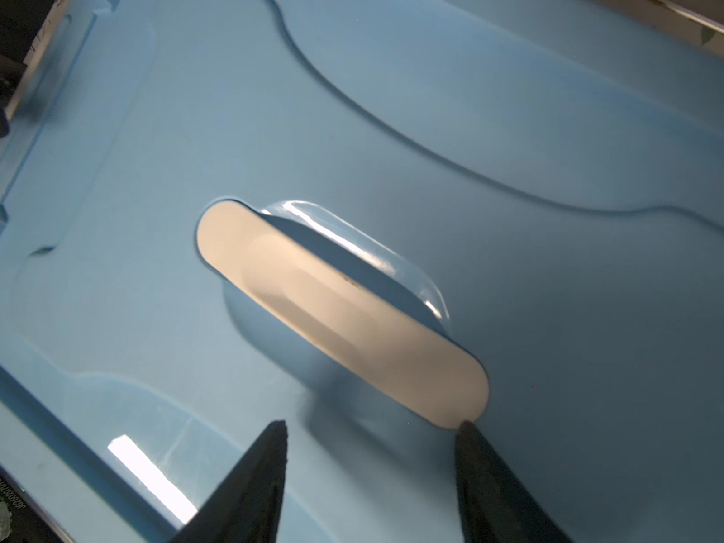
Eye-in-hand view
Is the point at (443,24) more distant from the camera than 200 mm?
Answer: No
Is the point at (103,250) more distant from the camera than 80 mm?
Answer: Yes
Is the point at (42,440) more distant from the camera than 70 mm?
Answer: Yes
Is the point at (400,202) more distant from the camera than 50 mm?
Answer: Yes
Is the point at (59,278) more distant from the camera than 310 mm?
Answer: No
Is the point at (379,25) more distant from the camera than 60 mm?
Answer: Yes
